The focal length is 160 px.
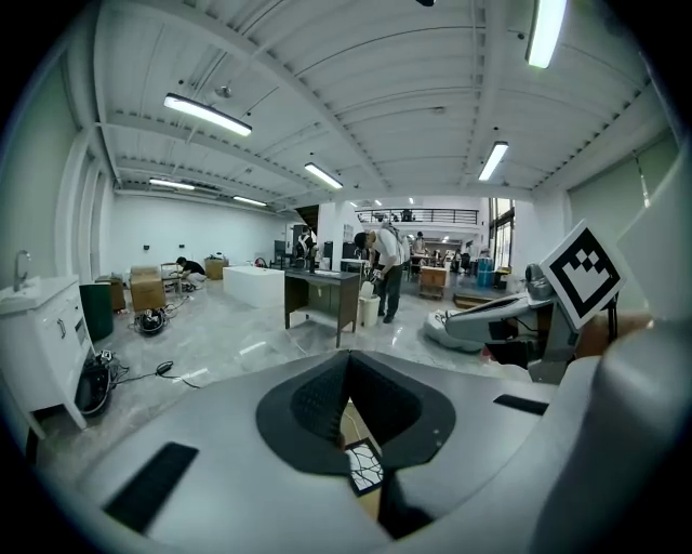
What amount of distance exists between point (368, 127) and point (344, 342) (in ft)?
9.86

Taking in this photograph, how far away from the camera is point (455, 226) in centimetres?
504.7

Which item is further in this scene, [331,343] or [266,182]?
[266,182]

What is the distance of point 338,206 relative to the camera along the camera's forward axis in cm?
499.6

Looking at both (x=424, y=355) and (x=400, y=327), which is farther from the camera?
(x=400, y=327)

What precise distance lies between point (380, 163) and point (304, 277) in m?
2.92

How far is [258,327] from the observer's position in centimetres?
190.8

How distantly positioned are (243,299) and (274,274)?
0.81m

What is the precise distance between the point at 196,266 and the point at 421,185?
6.14m

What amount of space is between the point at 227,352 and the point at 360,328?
160.6 cm

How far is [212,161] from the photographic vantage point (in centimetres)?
253.0

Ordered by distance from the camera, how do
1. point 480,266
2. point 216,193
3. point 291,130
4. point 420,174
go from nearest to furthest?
point 291,130 → point 420,174 → point 216,193 → point 480,266

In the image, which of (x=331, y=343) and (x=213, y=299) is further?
(x=213, y=299)

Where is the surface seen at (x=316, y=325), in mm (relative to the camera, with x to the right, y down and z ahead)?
(-438, 720, 2161)

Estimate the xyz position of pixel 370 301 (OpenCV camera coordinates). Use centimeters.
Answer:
(29.6, 38.2, 215.0)

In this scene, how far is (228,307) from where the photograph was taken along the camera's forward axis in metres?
2.40

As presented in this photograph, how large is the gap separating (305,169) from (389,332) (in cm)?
380.4

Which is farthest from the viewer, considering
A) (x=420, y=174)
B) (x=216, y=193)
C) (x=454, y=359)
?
(x=216, y=193)

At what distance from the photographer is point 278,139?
7.238 ft

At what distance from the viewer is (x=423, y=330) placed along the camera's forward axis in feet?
6.99

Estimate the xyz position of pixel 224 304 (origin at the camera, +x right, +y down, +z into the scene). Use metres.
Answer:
(-2.232, 0.574, 2.509)

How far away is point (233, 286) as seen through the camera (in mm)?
2920

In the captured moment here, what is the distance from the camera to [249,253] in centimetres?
563.5
